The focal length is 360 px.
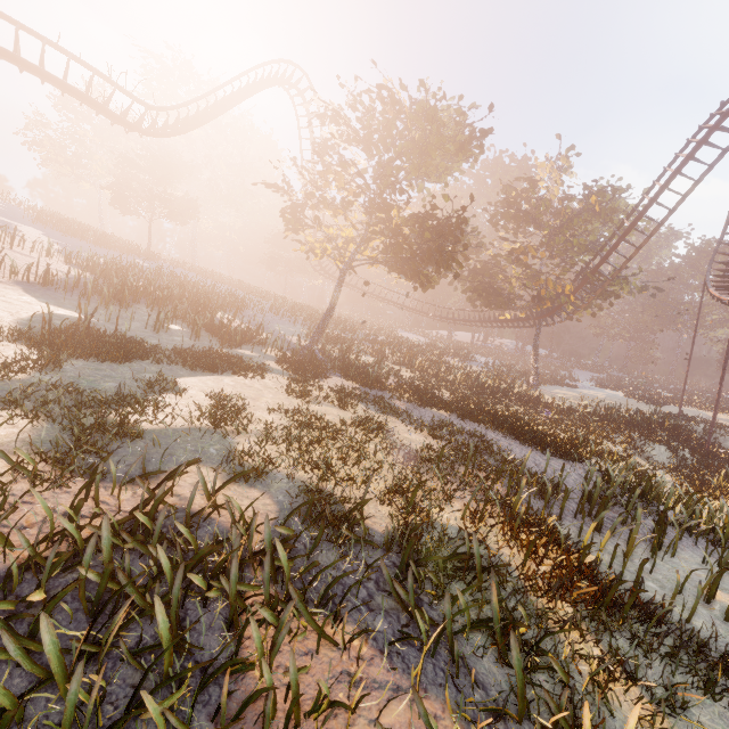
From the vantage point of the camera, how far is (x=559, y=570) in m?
6.30

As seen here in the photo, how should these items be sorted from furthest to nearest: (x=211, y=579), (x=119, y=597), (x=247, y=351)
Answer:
(x=247, y=351), (x=211, y=579), (x=119, y=597)

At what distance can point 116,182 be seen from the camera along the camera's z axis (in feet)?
129

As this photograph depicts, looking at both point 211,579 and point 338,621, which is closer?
point 211,579

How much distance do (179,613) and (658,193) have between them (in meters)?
31.1

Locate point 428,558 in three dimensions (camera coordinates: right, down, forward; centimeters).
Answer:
(94, 285, 534)

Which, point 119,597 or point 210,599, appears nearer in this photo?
point 119,597

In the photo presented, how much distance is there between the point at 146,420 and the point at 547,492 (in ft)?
31.8

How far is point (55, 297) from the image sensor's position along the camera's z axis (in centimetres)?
1452

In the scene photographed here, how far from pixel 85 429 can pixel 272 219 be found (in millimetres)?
73817

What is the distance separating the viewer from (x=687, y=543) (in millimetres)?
8812

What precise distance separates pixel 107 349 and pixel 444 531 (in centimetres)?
1031

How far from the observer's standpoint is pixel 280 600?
3.99 meters

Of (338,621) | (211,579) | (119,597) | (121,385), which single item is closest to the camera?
(119,597)

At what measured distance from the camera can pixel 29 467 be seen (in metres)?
5.48

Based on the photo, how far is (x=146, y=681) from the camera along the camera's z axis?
314 cm

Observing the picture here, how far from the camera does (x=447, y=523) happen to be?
666 cm

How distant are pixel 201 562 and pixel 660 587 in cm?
790

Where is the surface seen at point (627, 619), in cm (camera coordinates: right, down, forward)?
(390, 378, 541)

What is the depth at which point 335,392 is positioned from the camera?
47.6ft

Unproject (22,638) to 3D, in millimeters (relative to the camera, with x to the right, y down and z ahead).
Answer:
(-2799, 2240, 2980)

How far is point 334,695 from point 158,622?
5.82 ft

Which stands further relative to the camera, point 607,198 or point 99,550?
point 607,198
